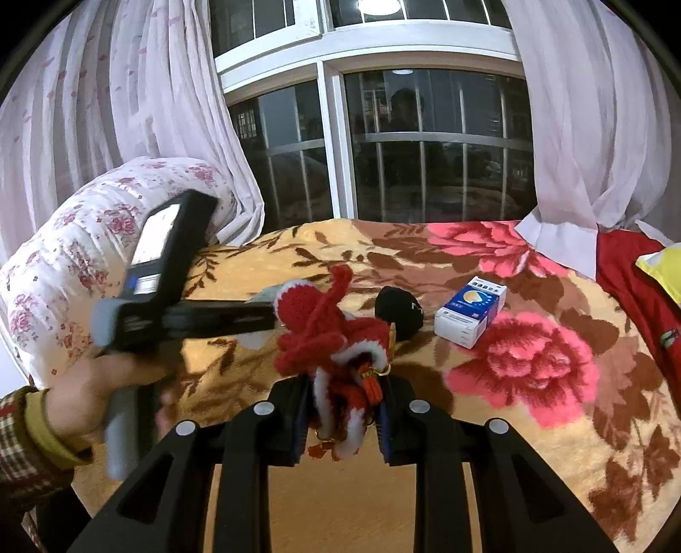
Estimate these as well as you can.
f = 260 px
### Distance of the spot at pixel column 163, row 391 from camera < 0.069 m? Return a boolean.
False

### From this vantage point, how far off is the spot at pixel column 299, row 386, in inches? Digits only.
3.5

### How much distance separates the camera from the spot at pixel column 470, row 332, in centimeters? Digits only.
24.8

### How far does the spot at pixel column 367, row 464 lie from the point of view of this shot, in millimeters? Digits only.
176

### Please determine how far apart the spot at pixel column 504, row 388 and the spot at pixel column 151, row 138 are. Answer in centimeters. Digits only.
97.2

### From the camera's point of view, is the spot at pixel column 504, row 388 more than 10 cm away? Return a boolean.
True

